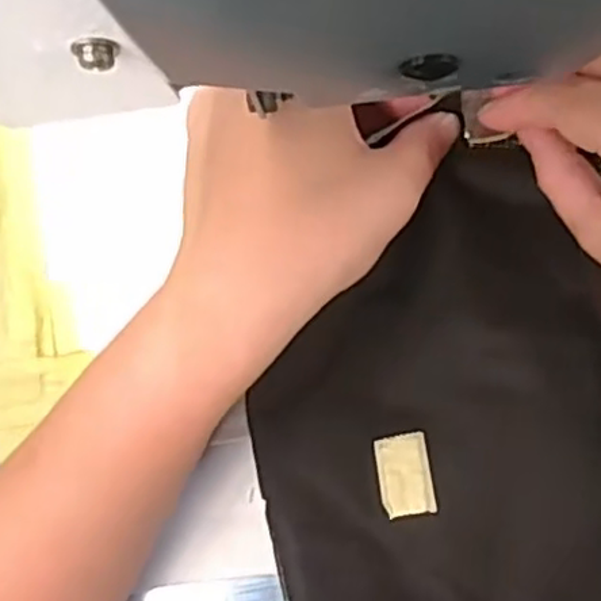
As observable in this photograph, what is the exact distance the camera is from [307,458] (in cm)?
29.4

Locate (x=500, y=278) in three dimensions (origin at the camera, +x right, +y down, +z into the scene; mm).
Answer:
(74, -8, 293)

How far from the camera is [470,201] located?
30.2 centimetres

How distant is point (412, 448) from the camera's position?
0.945 feet

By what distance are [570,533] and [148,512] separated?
14.2cm

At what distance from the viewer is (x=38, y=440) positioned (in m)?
0.263

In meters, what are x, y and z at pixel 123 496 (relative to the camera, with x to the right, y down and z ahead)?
(-0.050, 0.058, 0.253)

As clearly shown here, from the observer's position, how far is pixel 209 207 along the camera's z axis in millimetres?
267

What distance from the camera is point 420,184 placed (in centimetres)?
28.1

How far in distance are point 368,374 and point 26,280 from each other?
0.440 feet

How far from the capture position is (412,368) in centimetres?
29.5

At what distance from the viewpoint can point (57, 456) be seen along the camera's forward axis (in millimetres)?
257

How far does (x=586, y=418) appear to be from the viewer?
277 mm

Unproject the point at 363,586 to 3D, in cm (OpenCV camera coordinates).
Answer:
(2.3, 10.2, 28.9)

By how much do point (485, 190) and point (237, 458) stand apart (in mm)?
136

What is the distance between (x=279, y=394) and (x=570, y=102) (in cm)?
14.4
